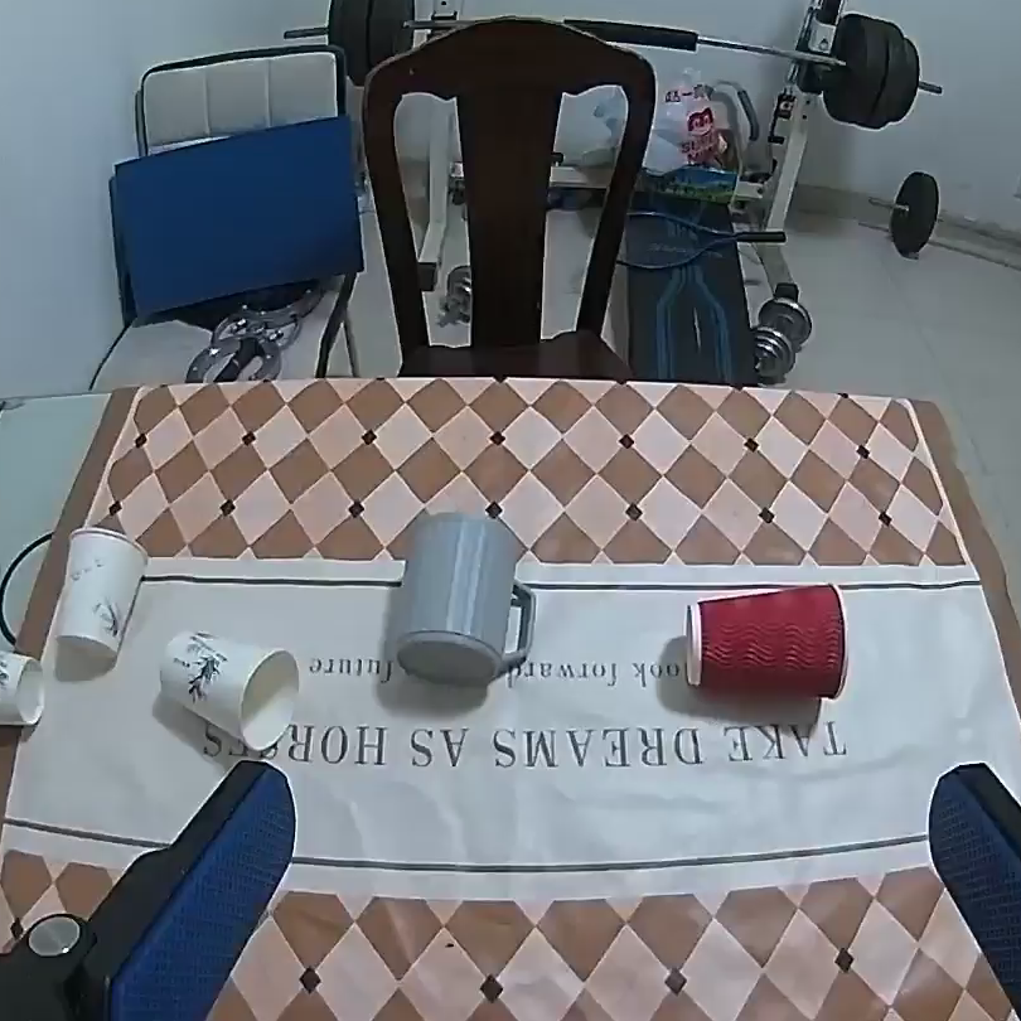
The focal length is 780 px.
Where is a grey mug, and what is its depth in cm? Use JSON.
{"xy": [460, 598], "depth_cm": 47.6}
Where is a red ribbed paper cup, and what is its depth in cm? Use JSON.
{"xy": [769, 642], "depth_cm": 49.2}
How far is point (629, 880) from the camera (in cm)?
45.2
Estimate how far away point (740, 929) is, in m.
0.44
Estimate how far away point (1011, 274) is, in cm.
227.8
